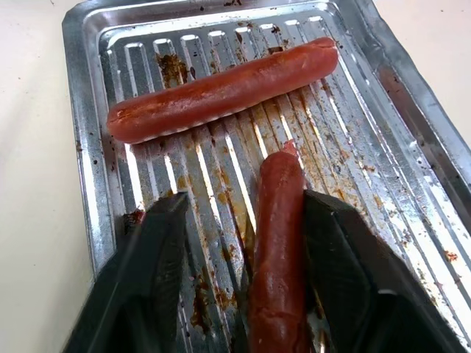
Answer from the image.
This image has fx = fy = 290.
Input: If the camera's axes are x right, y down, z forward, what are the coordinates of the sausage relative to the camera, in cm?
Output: (-3.2, -2.0, 10.4)
